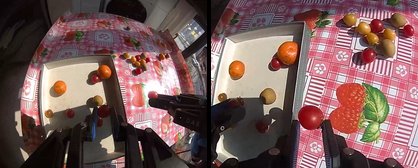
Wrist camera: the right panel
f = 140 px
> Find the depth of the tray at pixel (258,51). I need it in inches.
The camera is separated from the tray at pixel (258,51) by 11.0 inches.
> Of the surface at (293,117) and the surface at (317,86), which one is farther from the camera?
From the camera's viewpoint, the farther of the surface at (317,86) and the surface at (293,117) is the surface at (317,86).
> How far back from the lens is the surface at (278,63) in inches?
In camera coordinates, the surface at (278,63) has a depth of 9.4 inches.
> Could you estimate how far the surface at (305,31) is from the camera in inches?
The range from the camera to the surface at (305,31) is 8.6 inches.
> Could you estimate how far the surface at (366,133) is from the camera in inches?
Along the camera's viewing axis, the surface at (366,133) is 7.5 inches out.
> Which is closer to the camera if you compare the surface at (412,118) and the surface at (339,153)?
Looking at the surface at (412,118) and the surface at (339,153), what sits nearer the lens is the surface at (339,153).
